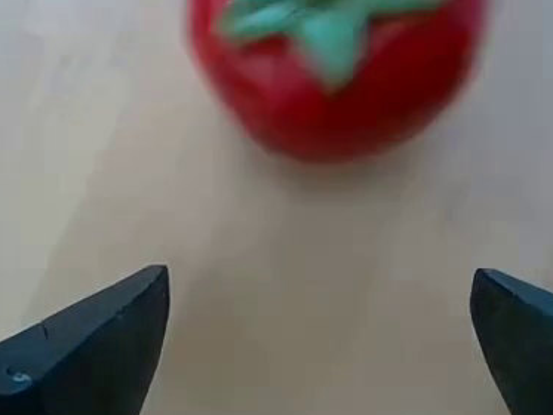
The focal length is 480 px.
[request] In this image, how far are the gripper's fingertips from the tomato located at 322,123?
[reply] 0.038 meters from the fingertips.
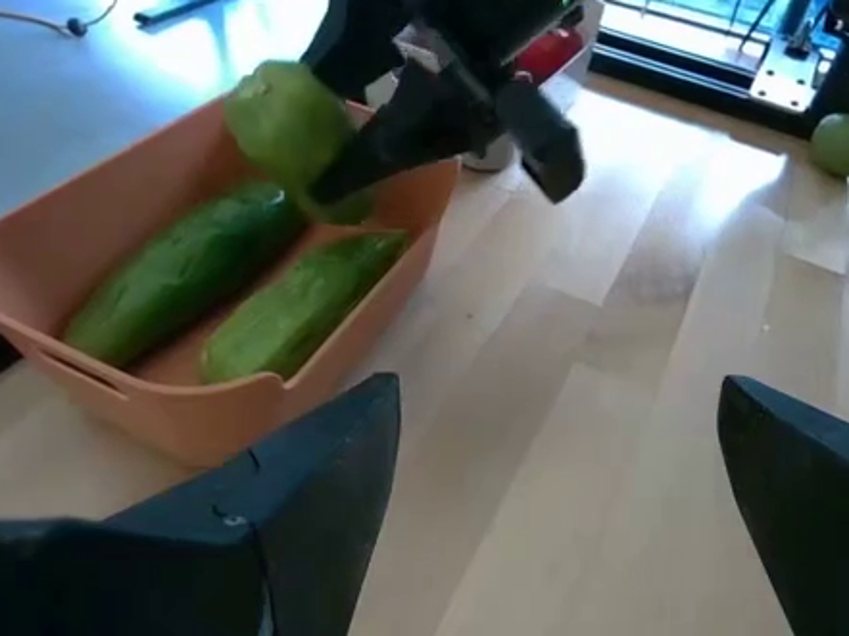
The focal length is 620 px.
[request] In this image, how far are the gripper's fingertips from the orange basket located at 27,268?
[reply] 0.274 meters from the fingertips.
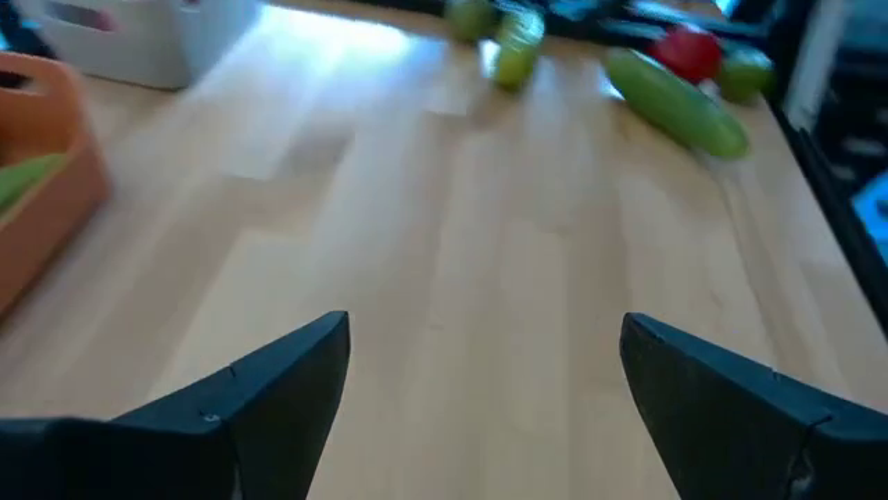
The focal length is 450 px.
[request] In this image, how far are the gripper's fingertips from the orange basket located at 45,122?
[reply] 0.385 meters from the fingertips.
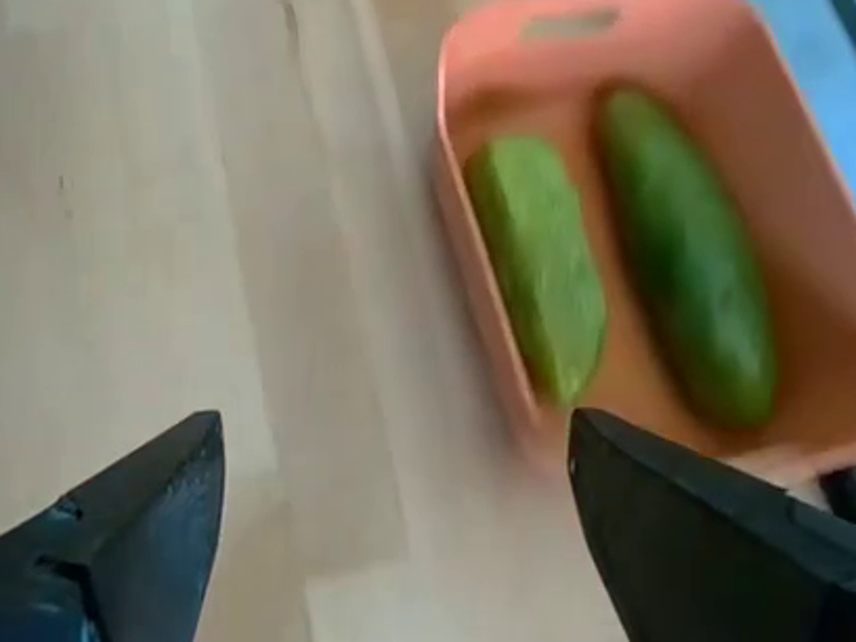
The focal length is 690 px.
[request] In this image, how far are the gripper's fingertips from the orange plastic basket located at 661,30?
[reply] 0.285 meters from the fingertips.
